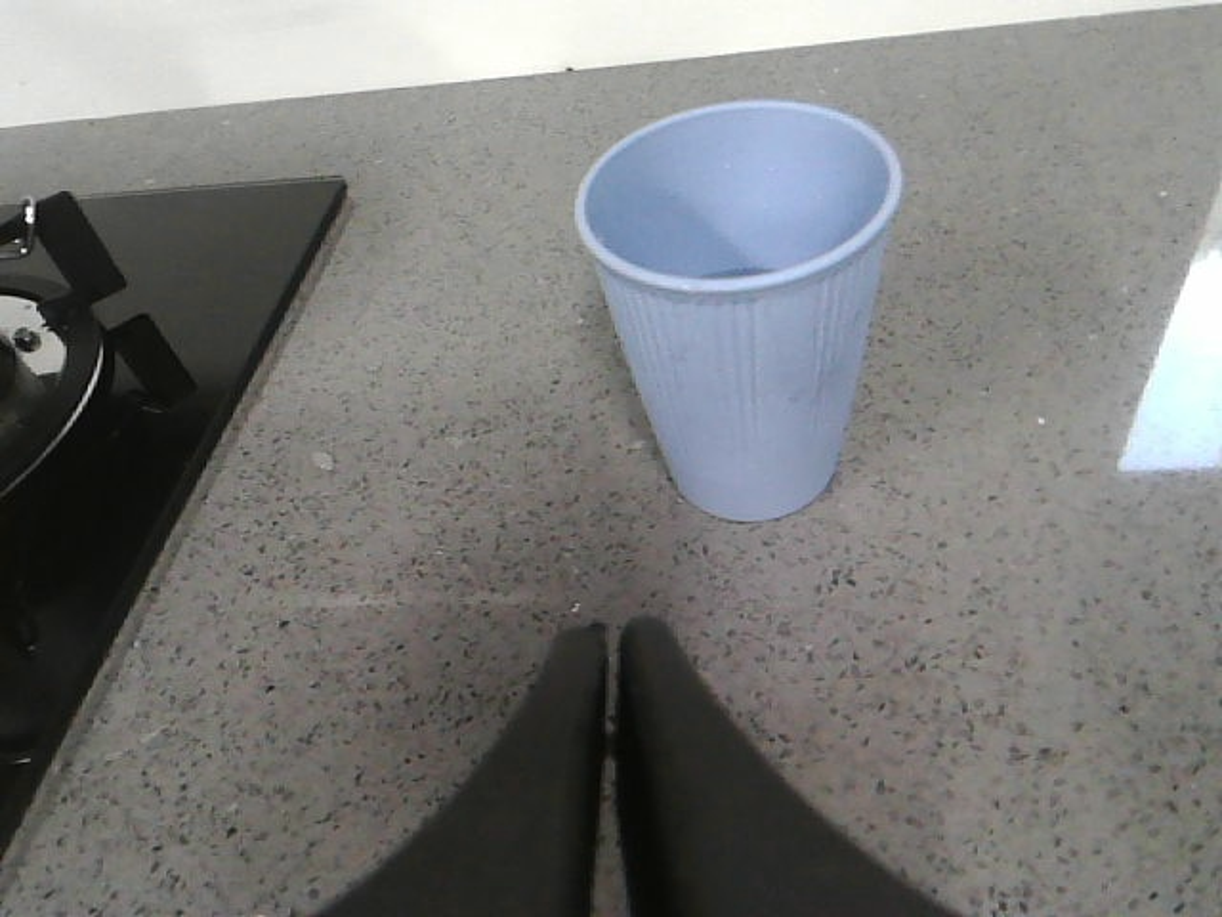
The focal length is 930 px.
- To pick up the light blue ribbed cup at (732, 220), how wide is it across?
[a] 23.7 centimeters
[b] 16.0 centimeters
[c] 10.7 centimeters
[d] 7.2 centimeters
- d
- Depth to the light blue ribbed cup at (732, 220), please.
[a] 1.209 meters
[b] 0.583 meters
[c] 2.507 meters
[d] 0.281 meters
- d
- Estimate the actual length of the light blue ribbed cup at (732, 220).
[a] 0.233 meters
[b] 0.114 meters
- b
